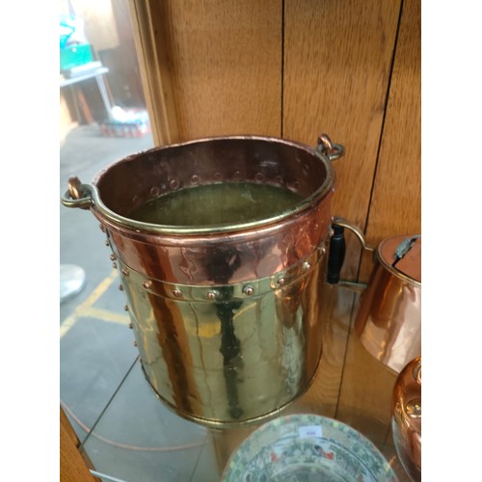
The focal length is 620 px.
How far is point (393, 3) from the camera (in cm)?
78.0
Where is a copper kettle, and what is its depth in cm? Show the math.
Location: (390, 299)
Endpoints: (387, 239), (396, 372)
Span in the image = sqrt((396 - 387)^2 + (372 - 239)^2) = 133 px
Real span ≈ 18.1 cm
Depth = focal length * real span / span in the image = 620 * 18.1 / 133 = 84.4 cm
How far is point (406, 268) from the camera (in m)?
0.82
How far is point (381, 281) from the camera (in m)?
0.85
